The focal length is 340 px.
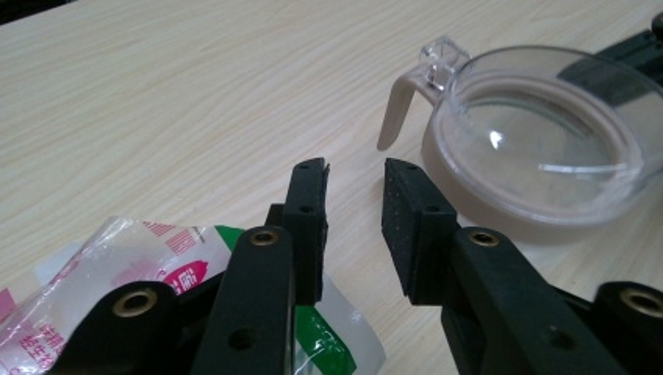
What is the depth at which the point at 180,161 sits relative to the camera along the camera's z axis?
243mm

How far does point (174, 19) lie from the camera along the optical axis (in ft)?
1.12

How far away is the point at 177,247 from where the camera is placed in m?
0.15

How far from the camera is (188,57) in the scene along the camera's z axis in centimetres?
30.8

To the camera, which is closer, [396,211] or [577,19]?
[396,211]

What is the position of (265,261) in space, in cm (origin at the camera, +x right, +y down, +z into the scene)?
(-1.3, 1.5, 6.8)

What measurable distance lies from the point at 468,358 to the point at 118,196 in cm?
23.6

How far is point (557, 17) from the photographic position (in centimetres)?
34.3

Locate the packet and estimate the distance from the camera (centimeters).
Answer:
(141, 241), 14.6 centimeters

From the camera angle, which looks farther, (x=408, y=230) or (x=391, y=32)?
(x=391, y=32)

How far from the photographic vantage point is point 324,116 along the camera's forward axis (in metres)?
0.27

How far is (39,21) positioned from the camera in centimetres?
34.2

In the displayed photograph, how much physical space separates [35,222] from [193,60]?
0.582ft

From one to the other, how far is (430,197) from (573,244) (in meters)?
0.17

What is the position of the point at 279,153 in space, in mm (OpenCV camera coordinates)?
(-38, -25, 246)

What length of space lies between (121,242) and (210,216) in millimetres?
75

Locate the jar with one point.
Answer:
(540, 141)

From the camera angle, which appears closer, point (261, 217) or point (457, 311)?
point (457, 311)

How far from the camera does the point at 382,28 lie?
33.2 centimetres
